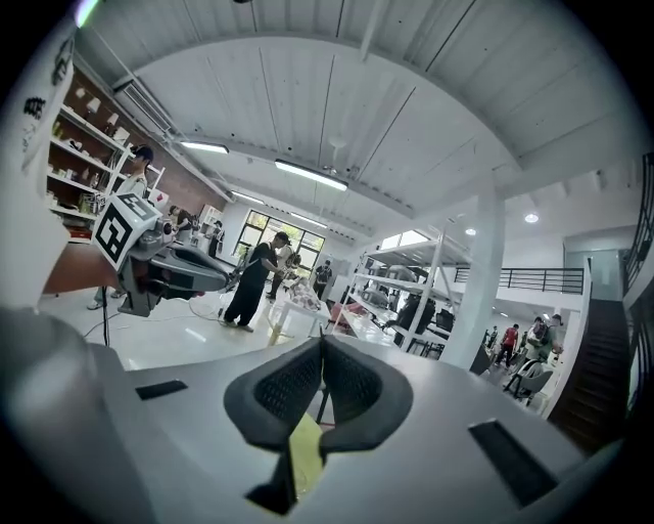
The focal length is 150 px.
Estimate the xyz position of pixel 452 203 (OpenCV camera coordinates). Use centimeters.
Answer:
(173.9, -76.8, 170.7)

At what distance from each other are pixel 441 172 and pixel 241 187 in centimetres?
486.8

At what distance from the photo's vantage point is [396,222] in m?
3.174

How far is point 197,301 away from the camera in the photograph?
2.131 meters

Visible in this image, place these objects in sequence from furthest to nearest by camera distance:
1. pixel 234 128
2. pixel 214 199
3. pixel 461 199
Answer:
pixel 214 199
pixel 234 128
pixel 461 199

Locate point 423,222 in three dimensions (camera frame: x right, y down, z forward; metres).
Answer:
(1.768, -0.658, 2.480)

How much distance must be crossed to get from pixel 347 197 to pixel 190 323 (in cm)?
356.5

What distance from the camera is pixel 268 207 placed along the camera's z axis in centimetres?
454.9

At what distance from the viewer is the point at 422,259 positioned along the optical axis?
1.869 m

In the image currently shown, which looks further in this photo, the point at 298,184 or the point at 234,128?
the point at 298,184

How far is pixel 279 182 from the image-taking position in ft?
11.799

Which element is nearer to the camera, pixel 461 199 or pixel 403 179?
pixel 461 199

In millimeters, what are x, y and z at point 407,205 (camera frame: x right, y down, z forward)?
(1532, -1010, 2618)

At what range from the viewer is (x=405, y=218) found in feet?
9.173

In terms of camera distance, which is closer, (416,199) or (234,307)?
(234,307)

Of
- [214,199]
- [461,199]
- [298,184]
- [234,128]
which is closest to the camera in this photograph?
[461,199]

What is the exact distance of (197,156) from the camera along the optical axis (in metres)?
3.072

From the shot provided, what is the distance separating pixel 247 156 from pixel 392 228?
3.414 meters

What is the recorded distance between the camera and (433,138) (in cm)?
118.4

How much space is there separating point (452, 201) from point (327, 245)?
3416mm

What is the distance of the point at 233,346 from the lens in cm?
163.5

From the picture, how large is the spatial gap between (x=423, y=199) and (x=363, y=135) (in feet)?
4.718

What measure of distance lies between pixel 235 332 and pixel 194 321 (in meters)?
0.590
